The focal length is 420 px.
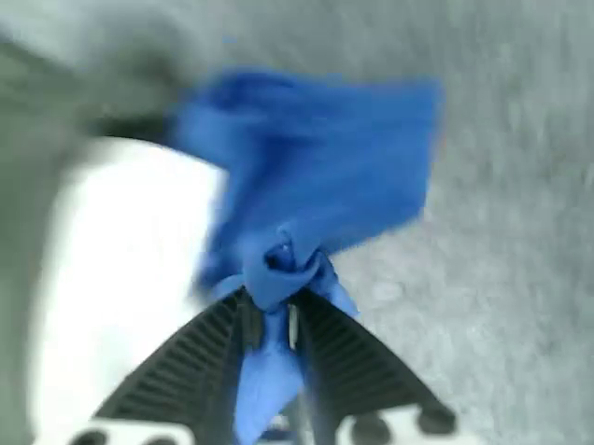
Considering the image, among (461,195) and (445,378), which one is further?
(445,378)

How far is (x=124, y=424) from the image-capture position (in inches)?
2.98

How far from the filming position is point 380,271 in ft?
0.593

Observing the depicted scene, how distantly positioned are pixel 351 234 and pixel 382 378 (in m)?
0.063

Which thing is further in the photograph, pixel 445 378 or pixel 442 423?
pixel 445 378

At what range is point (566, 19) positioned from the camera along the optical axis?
5.56 inches

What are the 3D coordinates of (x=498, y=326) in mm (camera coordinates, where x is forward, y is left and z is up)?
(188, -89, -46)

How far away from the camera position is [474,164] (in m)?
0.162

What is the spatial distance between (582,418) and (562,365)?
0.035m

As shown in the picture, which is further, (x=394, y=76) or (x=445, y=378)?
(x=445, y=378)

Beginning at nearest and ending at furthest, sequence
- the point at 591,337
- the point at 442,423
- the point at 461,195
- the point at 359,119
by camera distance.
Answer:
the point at 442,423
the point at 359,119
the point at 461,195
the point at 591,337

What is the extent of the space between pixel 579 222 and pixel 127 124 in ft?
0.591

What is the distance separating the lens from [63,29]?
14.7 centimetres

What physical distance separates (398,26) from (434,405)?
0.120m

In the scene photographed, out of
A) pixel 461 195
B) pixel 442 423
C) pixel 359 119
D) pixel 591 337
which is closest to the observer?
pixel 442 423

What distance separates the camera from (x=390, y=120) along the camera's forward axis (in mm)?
142

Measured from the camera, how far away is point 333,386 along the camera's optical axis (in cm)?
8.7

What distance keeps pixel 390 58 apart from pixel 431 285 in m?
0.095

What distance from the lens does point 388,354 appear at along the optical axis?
95mm

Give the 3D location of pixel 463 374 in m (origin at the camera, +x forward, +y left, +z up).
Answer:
(0.197, -0.078, -0.071)

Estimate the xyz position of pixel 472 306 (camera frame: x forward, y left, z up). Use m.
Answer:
(0.185, -0.077, -0.037)

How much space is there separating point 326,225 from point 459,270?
0.073 meters

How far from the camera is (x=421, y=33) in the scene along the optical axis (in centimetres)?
14.5
